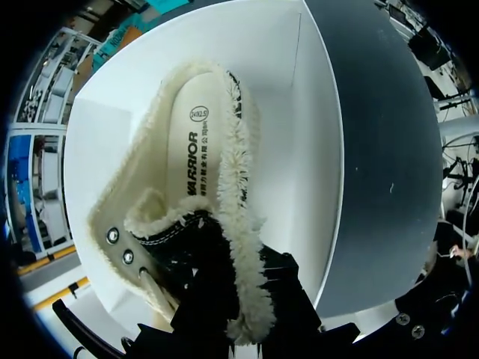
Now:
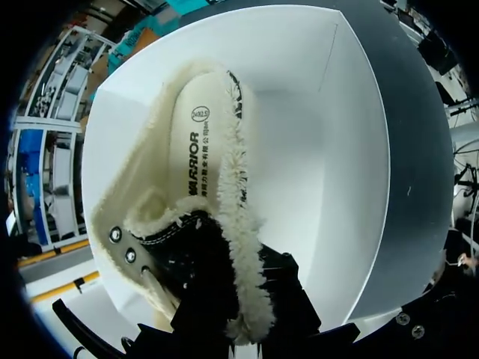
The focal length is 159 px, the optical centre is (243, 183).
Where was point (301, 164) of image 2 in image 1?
[272, 163]
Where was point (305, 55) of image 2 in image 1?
[270, 50]
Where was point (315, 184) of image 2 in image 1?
[286, 183]
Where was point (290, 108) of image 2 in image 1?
[260, 106]
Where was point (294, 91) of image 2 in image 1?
[265, 88]
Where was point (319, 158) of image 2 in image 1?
[290, 156]
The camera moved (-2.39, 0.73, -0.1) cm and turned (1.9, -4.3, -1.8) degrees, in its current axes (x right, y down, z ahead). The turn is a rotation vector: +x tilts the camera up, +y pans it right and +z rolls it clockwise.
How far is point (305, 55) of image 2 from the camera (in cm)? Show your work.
In image 1: (270, 50)
Lens distortion: too large to triangulate
Estimated depth ≈ 10.5 cm
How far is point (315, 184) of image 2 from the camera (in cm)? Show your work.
In image 1: (286, 183)
Lens distortion: too large to triangulate
Estimated depth ≈ 18.8 cm
